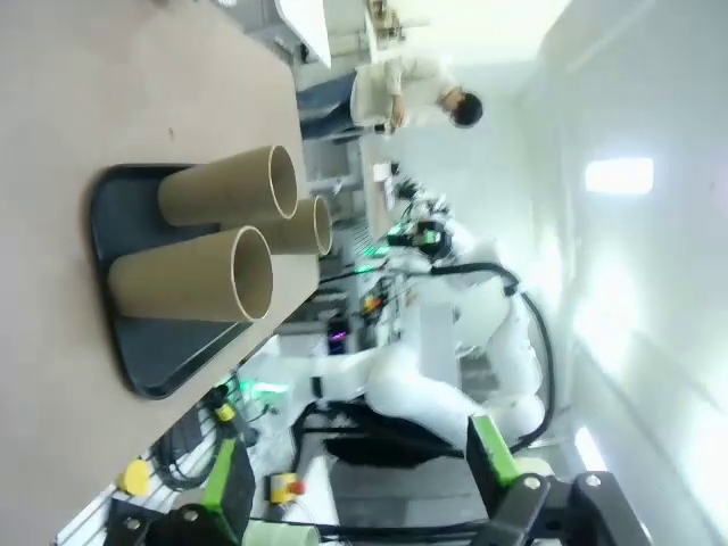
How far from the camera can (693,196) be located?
1808mm

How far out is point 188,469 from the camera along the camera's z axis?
26.15 inches

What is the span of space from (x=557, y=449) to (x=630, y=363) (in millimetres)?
1545

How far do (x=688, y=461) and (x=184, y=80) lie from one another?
9.611 ft

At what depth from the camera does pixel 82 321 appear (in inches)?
12.75

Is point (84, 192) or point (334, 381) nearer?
point (84, 192)

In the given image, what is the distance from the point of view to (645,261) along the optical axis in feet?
7.966

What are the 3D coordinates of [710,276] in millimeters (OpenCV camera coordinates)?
(1928, -8, 1711)

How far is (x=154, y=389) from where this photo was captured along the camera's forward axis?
41.3 cm

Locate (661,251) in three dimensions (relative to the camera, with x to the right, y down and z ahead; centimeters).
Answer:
(196.1, -17.4, 221.7)

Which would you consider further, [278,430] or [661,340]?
[661,340]

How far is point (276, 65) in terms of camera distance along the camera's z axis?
0.865m

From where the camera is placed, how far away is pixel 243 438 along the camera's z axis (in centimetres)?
81.6

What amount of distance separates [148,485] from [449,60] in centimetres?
408.8

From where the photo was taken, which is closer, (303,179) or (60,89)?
(60,89)

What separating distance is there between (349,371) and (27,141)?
31.59 inches

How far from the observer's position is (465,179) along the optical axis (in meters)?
5.049
